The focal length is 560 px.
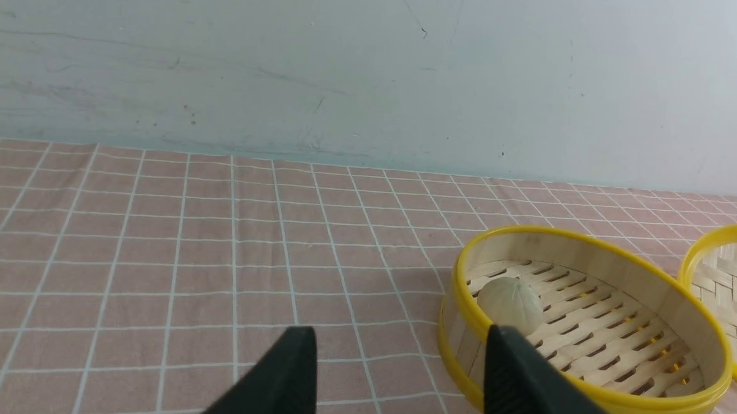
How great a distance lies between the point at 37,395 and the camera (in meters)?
0.329

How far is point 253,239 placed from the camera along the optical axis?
0.505 metres

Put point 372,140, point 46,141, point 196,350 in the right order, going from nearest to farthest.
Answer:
point 196,350 → point 46,141 → point 372,140

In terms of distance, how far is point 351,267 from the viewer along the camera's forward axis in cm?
50.0

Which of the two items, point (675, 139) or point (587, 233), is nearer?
point (587, 233)

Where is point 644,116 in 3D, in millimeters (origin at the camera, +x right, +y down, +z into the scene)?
(377, -124, 771)

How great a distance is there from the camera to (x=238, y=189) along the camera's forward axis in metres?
0.574

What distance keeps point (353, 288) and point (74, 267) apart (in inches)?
8.38

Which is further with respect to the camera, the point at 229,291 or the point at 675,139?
the point at 675,139

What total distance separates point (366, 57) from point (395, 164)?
0.145 meters

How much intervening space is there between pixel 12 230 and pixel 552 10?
23.28 inches

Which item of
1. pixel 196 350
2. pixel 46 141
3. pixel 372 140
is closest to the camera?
pixel 196 350

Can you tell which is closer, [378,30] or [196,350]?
[196,350]

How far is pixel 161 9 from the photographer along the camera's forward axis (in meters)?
0.576

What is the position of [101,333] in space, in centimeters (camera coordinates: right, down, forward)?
(-17.7, 8.4, 37.9)

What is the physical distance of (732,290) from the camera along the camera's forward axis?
56.2 centimetres

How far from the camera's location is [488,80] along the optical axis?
69.3 centimetres

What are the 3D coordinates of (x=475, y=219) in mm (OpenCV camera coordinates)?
(120, 14, 631)

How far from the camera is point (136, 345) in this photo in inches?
14.78

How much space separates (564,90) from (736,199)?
0.390m

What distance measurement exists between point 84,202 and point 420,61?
385 mm

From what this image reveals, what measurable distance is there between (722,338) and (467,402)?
191 mm

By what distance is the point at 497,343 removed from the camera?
105mm
